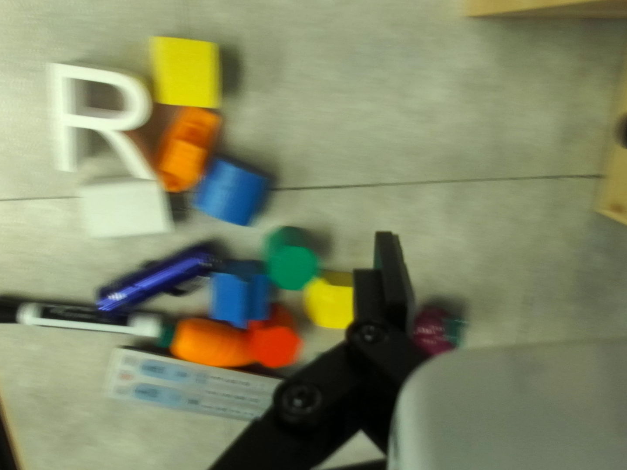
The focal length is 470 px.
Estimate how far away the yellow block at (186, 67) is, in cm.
27.4
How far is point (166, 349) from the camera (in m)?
0.390
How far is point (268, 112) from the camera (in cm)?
34.3
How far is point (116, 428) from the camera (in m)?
0.406
